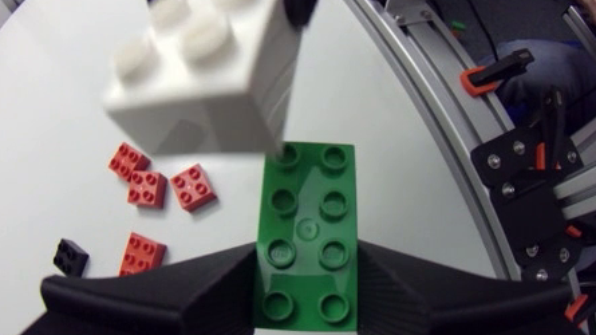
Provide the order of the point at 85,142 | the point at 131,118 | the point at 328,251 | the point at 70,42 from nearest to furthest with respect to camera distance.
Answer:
the point at 131,118 → the point at 328,251 → the point at 85,142 → the point at 70,42

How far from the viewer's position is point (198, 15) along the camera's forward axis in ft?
0.165

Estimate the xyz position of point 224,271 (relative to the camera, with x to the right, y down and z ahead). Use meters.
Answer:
(-0.018, 0.025, 0.069)

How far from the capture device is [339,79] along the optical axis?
12.41 inches

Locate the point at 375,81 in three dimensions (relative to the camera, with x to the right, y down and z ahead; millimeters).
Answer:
(84, -94, 315)

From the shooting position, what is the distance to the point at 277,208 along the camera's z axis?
108 millimetres

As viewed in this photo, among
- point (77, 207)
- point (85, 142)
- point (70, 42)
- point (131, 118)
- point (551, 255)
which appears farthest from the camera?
point (70, 42)

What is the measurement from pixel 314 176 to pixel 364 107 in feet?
0.689

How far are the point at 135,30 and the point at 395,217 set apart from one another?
406 mm

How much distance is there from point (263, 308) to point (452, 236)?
0.755ft

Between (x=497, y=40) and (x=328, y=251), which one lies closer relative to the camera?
(x=328, y=251)

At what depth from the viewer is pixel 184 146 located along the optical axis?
2.18 inches

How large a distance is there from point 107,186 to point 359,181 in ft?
0.849

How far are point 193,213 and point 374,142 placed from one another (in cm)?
18.5

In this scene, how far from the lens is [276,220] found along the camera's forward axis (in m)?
0.108

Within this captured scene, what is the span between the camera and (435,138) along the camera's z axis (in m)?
0.286

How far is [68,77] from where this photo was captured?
33.2cm

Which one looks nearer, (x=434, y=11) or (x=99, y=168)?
(x=99, y=168)

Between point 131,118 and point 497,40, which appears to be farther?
point 497,40

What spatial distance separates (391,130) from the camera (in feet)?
0.965

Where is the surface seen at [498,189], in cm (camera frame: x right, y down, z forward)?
(17.6, 2.0, 22.5)

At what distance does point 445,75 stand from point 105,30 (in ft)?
1.522

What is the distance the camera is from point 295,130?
0.295m
